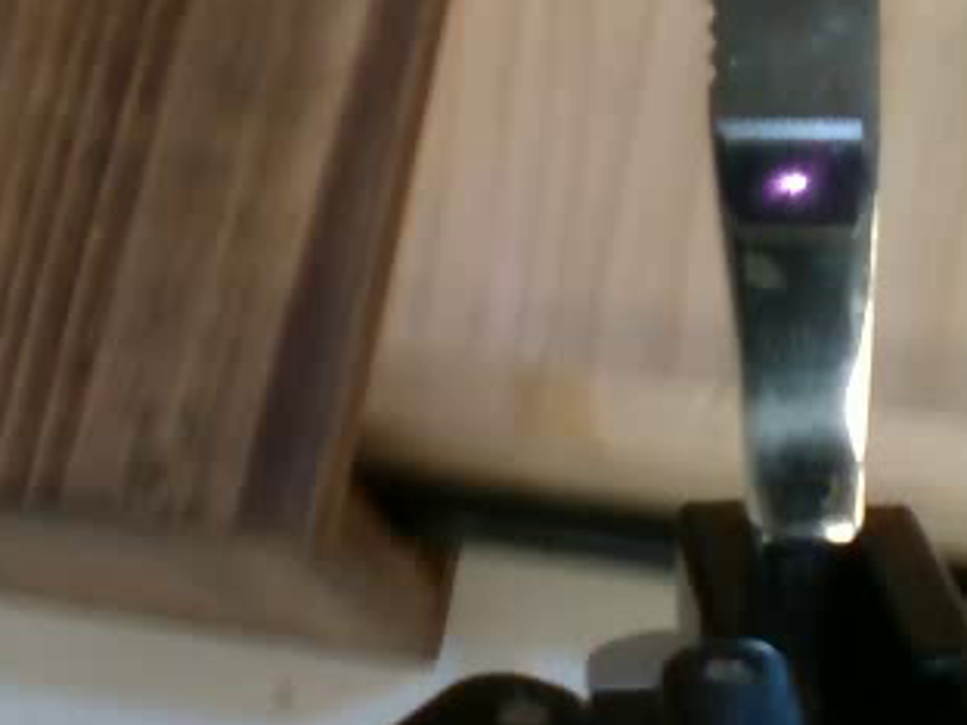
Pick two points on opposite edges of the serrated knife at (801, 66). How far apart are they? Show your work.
Physical span: about 1.3 cm
Opposite edges: (714, 66), (878, 66)
Apparent span = 878 - 714 = 164 px
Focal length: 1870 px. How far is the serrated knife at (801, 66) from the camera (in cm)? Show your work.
Distance from the camera = focal length * physical span / apparent span = 1870 * 1.3 / 164 = 14.8 cm
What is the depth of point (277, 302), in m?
0.352
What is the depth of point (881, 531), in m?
0.171
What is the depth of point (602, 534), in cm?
39.3
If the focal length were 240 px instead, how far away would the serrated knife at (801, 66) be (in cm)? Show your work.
Distance from the camera = focal length * physical span / apparent span = 240 * 1.3 / 164 = 1.9 cm
